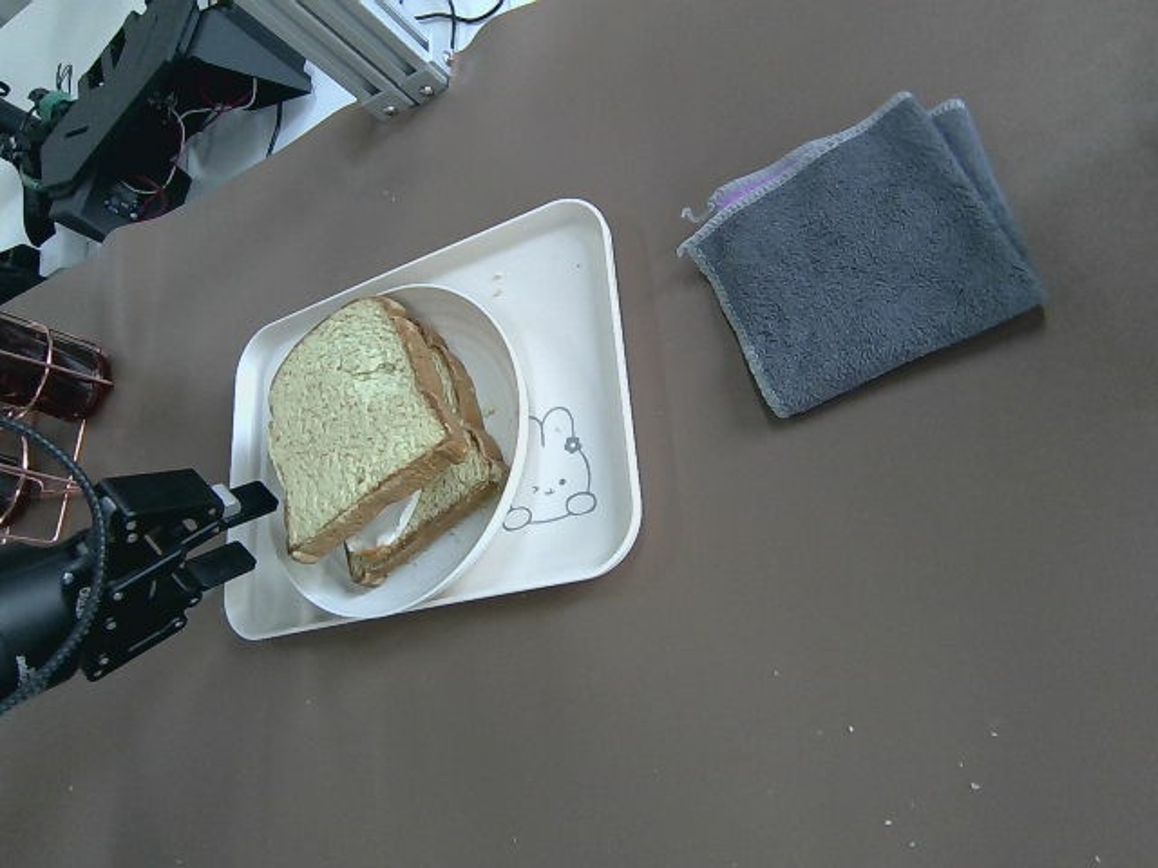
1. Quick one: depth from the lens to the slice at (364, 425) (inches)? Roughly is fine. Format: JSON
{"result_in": 18}
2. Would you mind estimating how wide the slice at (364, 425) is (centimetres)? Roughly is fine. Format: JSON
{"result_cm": 11}
